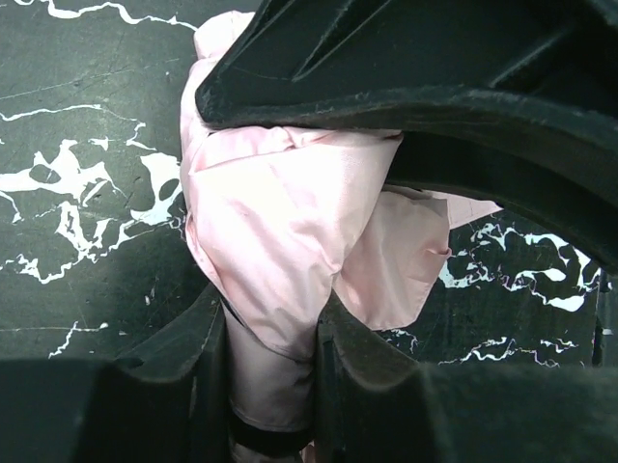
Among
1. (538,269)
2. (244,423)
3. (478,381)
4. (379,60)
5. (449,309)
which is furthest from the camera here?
(538,269)

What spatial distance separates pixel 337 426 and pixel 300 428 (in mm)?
44

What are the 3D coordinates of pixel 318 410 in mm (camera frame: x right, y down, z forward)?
(2, 43, 100)

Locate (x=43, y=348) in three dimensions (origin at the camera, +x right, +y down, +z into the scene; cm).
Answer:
(-9.4, 4.2, 14.1)

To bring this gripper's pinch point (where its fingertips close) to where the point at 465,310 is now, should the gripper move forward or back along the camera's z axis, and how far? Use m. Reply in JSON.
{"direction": "forward", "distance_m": 0.062}

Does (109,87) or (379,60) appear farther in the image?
(109,87)

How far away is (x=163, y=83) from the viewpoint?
0.511 ft

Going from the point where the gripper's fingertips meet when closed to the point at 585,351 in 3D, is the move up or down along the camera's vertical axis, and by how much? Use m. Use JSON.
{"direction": "down", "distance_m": 0.049}

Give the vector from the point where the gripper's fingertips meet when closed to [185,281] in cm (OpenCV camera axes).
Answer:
(-3.5, 0.0, 1.1)

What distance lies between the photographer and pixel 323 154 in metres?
0.099

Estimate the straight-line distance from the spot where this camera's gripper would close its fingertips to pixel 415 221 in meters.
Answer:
0.062

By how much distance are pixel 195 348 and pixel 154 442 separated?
29mm

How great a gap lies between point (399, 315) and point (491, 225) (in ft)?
0.292

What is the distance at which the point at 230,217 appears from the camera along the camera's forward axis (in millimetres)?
101

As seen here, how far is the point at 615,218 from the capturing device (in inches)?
4.13

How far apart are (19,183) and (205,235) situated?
85 millimetres

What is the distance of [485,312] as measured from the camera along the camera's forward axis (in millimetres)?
216

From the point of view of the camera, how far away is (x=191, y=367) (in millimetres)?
69

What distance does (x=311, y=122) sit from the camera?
96mm

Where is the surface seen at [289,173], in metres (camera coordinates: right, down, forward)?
(-0.005, -0.014, 0.099)

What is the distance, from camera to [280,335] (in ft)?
0.342

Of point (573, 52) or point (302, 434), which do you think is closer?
point (573, 52)

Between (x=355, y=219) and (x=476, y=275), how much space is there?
0.431 feet

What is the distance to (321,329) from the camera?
9.6cm

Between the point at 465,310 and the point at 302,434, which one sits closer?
the point at 302,434

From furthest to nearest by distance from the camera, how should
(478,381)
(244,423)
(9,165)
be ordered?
(9,165), (244,423), (478,381)
